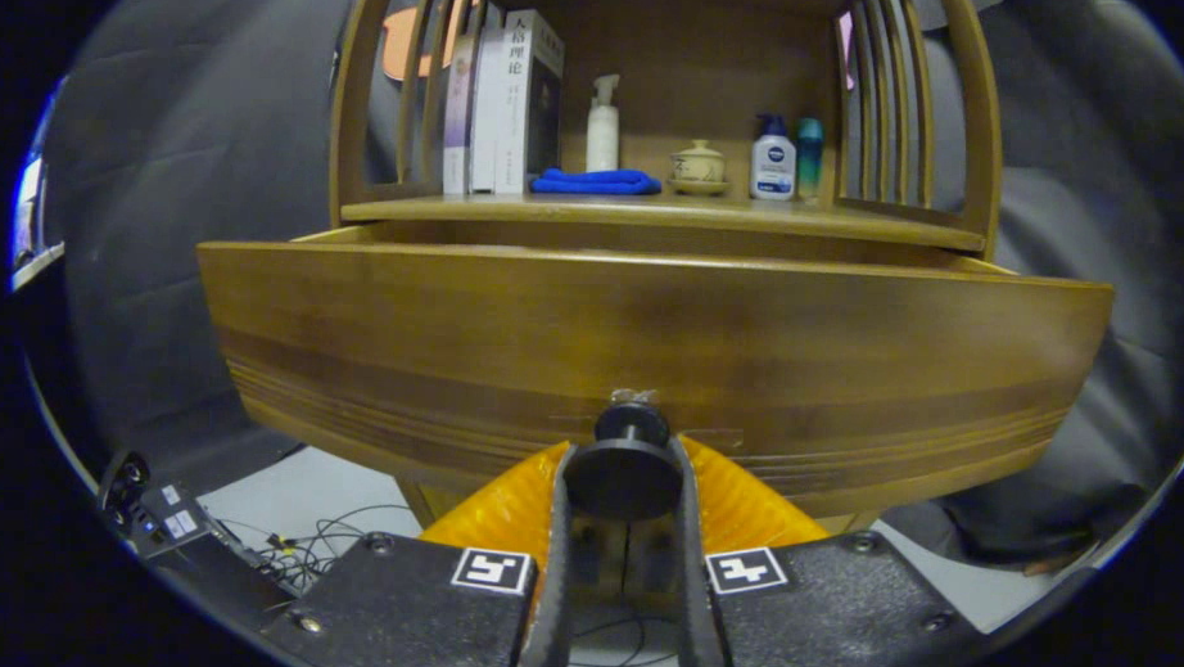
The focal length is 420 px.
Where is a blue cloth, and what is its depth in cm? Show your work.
Pixel: (600, 181)
Endpoints: (533, 180), (659, 182)
Size in pixels = √((659 - 533)² + (182 - 180)²) = 126 px
Physical size ≈ 14.6 cm
Distance = focal length · physical size / size in pixels = 420 · 14.6 / 126 = 48.7 cm
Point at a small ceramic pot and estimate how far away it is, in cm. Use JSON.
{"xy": [697, 162], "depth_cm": 50.2}
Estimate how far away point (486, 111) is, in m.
0.425
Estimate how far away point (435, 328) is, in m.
0.146
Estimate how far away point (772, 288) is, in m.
0.138
